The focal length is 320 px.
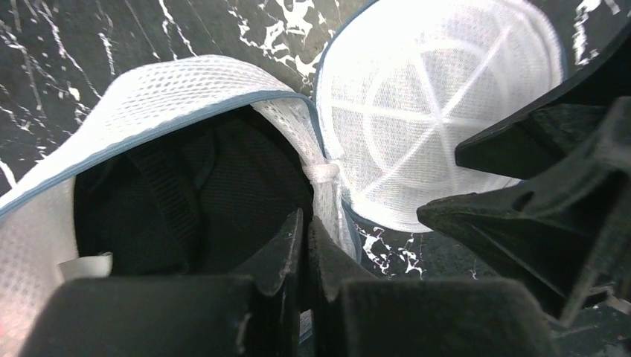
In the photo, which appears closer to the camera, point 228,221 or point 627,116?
point 627,116

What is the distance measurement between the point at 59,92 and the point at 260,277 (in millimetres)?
244

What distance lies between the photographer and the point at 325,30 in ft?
0.67

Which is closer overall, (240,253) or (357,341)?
(357,341)

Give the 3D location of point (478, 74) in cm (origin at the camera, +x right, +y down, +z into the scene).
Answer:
(10.3, -6.5, 19.3)

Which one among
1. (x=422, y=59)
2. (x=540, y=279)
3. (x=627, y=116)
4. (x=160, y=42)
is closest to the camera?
(x=627, y=116)

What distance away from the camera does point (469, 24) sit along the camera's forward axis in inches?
7.40

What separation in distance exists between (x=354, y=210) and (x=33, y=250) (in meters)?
0.17

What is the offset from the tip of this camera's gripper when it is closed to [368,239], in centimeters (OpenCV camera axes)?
(4.7, 2.5, 9.6)

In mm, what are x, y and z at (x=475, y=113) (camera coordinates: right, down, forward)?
(103, -42, 199)

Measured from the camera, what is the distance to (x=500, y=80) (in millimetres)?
196

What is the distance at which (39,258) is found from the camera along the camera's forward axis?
0.495 feet

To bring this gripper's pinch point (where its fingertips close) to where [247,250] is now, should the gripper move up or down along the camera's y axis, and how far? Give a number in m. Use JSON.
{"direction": "down", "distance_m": 0.030}

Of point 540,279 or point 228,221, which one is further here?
point 228,221

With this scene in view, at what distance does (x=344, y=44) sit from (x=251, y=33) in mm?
61

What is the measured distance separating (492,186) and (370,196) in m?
0.09

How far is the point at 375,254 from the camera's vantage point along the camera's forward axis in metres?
0.25

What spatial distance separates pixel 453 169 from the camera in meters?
0.21

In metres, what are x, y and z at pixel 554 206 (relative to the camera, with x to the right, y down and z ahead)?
(0.073, 0.007, 0.094)

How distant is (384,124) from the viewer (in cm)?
19.9

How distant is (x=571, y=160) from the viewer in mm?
95

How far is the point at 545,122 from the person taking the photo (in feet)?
0.49

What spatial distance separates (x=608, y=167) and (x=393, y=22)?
150 mm

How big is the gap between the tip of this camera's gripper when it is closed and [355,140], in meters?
0.08

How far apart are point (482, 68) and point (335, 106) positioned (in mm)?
92

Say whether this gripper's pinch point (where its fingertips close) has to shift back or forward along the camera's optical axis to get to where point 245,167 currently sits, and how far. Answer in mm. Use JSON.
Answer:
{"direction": "forward", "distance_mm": 67}

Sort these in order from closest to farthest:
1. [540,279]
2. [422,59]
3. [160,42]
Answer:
[540,279], [422,59], [160,42]
